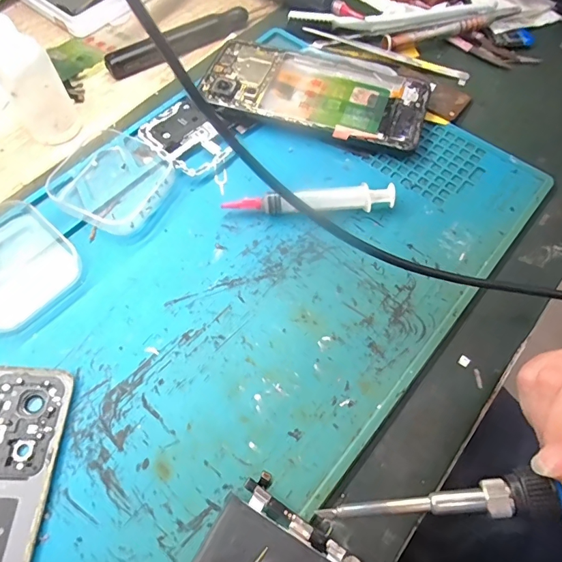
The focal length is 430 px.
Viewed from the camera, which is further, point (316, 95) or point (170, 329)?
point (316, 95)

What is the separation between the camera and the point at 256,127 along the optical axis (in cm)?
30.1

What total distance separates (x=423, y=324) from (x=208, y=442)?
12.9 centimetres

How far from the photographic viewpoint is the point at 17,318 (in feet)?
0.777

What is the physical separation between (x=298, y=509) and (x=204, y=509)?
0.043 m

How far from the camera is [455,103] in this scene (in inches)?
12.44

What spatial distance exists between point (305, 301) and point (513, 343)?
115 mm

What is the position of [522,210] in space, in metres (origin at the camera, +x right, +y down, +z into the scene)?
(0.152, -0.044, 0.271)

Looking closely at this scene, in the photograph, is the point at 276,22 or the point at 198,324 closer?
the point at 198,324

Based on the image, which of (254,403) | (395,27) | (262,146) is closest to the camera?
(254,403)

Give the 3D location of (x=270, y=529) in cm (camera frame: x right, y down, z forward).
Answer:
(-0.5, 10.7, 18.5)

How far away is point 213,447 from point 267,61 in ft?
0.897

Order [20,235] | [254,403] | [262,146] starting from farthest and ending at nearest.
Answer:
1. [262,146]
2. [20,235]
3. [254,403]

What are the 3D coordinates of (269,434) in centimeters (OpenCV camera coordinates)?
(-0.6, 7.5, 21.1)

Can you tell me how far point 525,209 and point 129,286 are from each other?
24.6 cm

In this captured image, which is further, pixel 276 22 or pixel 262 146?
pixel 276 22

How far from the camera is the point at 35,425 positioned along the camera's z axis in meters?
0.209

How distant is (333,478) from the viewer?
0.658 ft

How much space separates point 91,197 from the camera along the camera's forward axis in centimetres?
27.1

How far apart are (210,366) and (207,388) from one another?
11 millimetres

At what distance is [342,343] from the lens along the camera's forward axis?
0.232m

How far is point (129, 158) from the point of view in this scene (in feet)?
0.941

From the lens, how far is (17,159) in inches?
11.76
